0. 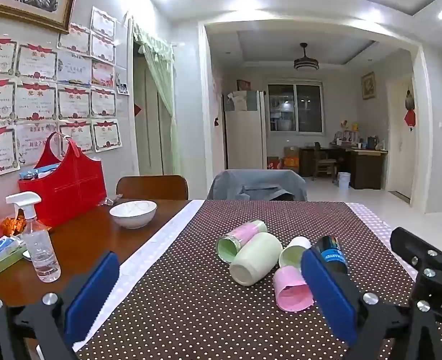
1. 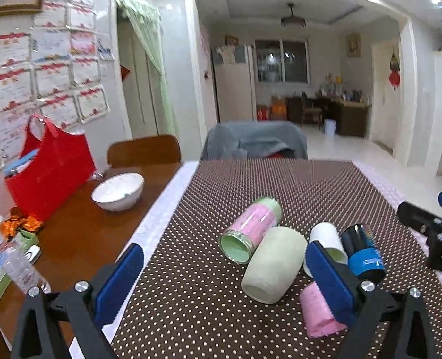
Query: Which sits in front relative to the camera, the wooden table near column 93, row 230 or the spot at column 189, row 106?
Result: The wooden table near column 93, row 230.
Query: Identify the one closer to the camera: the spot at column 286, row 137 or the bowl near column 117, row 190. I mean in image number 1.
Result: The bowl near column 117, row 190.
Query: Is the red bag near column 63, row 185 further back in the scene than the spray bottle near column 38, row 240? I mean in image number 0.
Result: Yep.
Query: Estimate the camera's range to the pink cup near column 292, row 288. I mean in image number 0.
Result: 0.367 m.
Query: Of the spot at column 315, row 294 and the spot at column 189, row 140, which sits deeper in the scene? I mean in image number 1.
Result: The spot at column 189, row 140.
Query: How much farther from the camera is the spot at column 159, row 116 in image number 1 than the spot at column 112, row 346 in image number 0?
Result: 2.093 m.
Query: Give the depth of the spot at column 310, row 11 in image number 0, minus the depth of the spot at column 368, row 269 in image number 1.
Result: 1.960 m.
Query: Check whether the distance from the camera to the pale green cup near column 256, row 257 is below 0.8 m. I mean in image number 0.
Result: Yep.
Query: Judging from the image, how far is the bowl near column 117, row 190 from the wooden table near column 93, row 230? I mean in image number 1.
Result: 0.173 m.
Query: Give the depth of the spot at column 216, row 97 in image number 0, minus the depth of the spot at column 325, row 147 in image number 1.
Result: 0.482 m.
